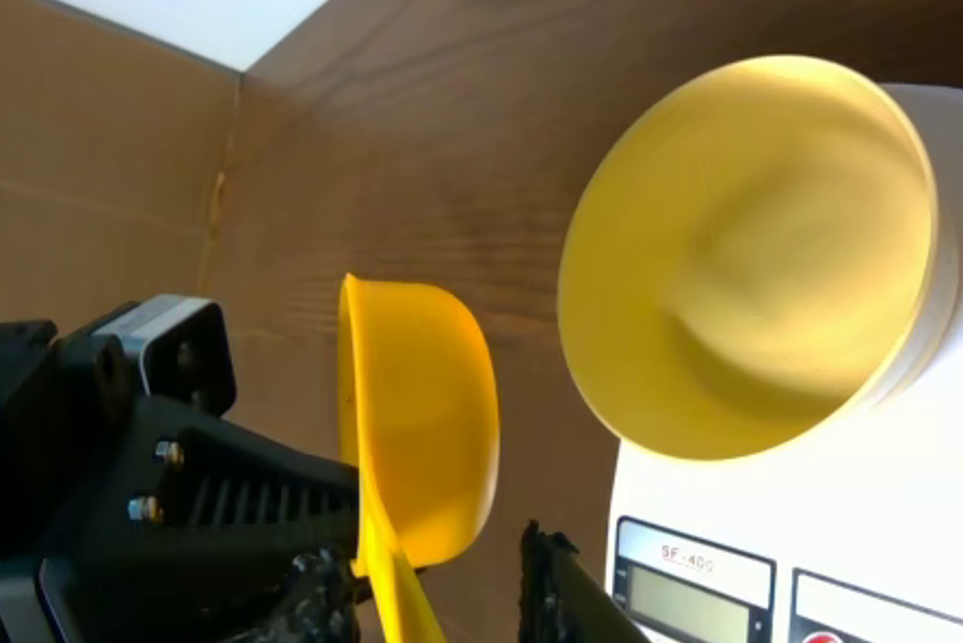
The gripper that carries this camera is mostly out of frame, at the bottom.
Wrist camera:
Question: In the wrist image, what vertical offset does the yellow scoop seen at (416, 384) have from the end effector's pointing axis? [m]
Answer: up by 0.007m

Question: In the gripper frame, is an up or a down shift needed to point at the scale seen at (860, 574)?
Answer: down

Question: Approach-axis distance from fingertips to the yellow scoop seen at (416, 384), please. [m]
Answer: 0.054m

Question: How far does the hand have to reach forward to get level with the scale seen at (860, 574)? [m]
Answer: 0.096m

